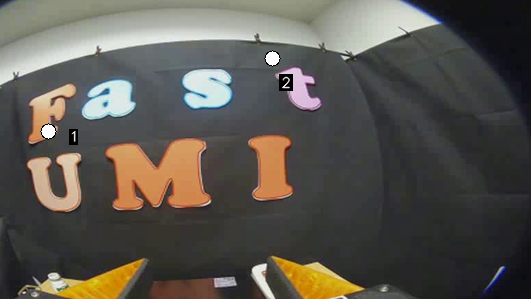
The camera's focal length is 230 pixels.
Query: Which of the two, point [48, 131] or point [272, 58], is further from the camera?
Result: point [272, 58]
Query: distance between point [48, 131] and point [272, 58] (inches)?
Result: 43.5
